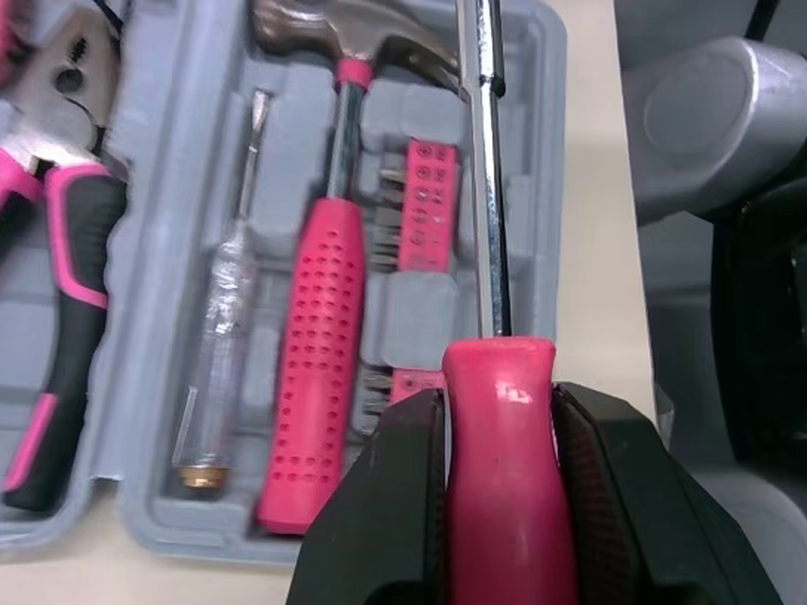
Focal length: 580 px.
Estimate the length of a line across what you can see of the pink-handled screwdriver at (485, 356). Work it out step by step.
Actual span ≈ 1.8 cm
Edge pixels: (444, 357), (554, 355)
Span in pixels = √((554 − 444)² + (357 − 355)²) = 110 px
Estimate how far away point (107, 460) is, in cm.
15.9
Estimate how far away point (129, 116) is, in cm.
17.9
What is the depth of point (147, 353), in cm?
16.4
